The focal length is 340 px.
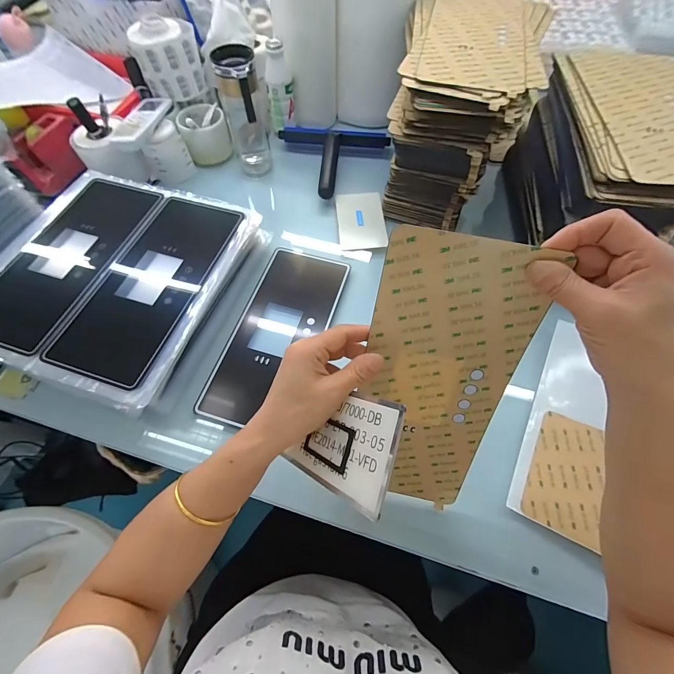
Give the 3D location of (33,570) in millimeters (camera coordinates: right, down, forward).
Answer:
(-651, 502, 725)

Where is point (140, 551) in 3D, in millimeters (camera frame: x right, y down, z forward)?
(-161, 176, 277)

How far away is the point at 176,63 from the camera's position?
57.5cm

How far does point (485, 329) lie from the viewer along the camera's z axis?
0.905 feet

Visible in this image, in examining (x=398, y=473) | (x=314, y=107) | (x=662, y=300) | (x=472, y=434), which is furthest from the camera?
(x=314, y=107)

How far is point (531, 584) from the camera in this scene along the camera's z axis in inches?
13.60

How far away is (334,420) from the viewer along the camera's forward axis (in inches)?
11.15

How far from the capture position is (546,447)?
402mm

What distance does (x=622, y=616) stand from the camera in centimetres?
27.2

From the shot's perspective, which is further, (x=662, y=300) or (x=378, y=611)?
(x=378, y=611)

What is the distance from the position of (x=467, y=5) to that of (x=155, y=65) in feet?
1.655

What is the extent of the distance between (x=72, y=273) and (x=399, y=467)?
488mm

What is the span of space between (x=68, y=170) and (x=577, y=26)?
1.097m

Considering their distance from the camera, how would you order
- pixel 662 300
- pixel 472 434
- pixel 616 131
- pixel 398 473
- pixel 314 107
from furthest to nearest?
pixel 314 107
pixel 616 131
pixel 398 473
pixel 472 434
pixel 662 300

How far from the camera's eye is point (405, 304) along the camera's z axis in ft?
0.890

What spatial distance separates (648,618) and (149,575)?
0.387 meters

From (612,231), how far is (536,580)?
1.137 feet

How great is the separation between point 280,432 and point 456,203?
1.546 feet

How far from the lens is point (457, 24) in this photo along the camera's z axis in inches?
18.78

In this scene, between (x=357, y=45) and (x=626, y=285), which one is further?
(x=357, y=45)

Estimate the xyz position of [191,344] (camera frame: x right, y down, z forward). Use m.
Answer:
(-0.193, 0.011, 0.448)

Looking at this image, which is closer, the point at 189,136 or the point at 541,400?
the point at 541,400

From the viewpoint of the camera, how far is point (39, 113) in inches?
24.05
